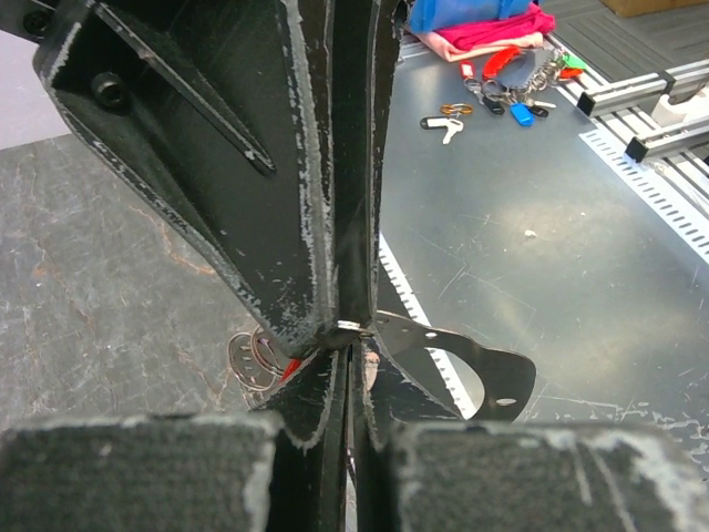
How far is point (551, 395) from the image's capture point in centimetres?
46.0

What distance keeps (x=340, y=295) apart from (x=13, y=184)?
2.371 ft

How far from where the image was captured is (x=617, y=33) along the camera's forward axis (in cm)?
236.7

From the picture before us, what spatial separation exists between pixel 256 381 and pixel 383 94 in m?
0.399

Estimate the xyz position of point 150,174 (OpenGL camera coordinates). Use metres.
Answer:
(-0.044, 0.020, -0.104)

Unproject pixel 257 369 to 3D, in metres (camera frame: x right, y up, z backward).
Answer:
(-0.096, -0.103, -0.476)

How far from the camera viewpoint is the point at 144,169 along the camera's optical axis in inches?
4.07

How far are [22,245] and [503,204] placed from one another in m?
0.602

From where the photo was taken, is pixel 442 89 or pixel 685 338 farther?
pixel 442 89

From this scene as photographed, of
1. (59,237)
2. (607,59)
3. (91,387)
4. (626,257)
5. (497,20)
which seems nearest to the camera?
(91,387)

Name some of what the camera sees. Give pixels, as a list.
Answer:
- red key (291, 365)

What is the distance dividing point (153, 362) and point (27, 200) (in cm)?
32.8

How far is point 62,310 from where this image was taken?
52.9cm

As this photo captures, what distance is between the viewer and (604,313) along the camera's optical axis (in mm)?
513

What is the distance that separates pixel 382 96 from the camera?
112 mm

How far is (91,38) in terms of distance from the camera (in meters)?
0.099

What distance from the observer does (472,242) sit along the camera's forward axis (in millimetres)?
574

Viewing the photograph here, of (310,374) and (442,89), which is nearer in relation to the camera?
(310,374)
